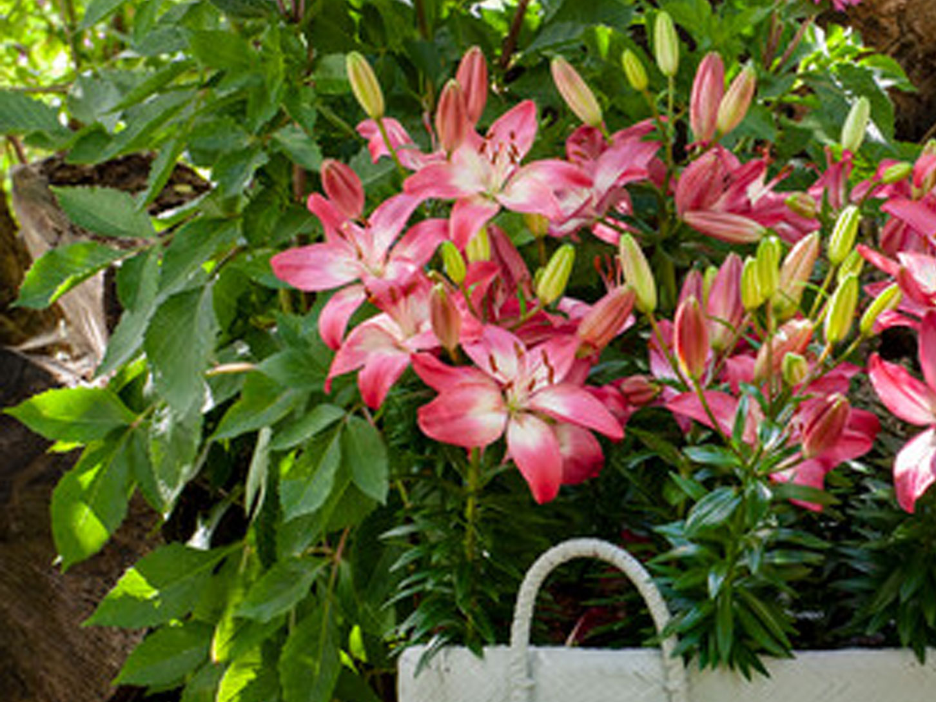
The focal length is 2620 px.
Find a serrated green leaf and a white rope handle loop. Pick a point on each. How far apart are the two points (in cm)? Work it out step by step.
Serrated green leaf: at (106, 211), depth ≈ 198.5 cm
White rope handle loop: at (655, 610), depth ≈ 171.5 cm
Difference in the image plane ≈ 50.1 cm
Depth difference = 198.5 - 171.5 = 27.0 cm
Distance = √(difference in the image plane² + depth difference²) = √(50.1² + 27.0²) = 56.9 cm
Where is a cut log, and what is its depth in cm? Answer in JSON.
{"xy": [930, 0], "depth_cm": 237.8}
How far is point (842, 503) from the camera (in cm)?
191.2
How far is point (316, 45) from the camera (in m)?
1.987
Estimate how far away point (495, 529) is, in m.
1.824
